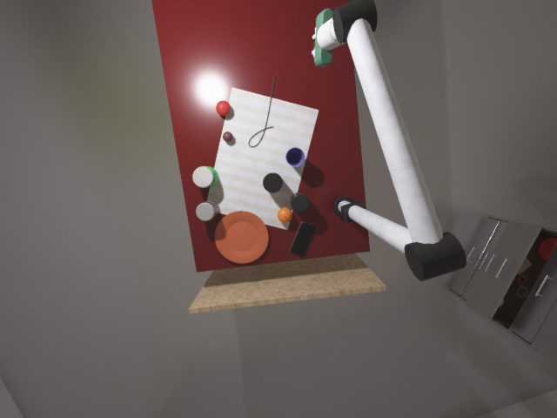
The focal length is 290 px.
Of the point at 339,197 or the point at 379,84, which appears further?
the point at 339,197

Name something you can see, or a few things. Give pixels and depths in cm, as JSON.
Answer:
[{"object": "cup", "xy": [295, 157], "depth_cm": 125.3}, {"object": "jar", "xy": [272, 182], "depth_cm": 117.2}, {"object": "phone", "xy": [303, 239], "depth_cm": 129.5}]

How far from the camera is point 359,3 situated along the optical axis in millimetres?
617

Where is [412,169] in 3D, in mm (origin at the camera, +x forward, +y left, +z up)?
(544, -246, 73)

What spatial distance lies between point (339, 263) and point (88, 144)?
6.486ft

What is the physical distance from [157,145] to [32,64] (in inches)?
40.32

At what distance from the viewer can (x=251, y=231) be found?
129.3cm

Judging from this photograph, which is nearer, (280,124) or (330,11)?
(330,11)

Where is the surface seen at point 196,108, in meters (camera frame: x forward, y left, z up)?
(1.231, 0.343, 0.420)

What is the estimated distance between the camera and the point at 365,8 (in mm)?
613

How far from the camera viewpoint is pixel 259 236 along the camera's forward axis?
1.293 meters

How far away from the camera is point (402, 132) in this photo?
561 millimetres

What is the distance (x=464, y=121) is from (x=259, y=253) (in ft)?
6.124

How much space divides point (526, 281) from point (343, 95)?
1.640m

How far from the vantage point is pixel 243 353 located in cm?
237.7

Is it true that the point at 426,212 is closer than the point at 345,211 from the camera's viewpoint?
Yes

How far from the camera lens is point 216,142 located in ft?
4.097

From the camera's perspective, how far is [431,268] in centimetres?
50.3
